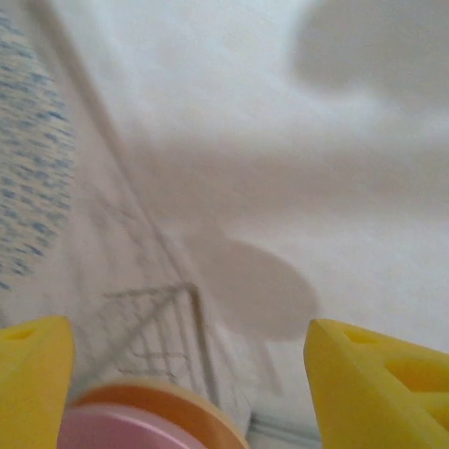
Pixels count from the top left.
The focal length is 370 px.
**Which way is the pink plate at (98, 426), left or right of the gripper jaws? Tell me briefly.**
Left, I think.

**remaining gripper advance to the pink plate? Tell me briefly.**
Roughly 10.2 cm.

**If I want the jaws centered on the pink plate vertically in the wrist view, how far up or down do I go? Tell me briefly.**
Offset is 21.0 cm down.

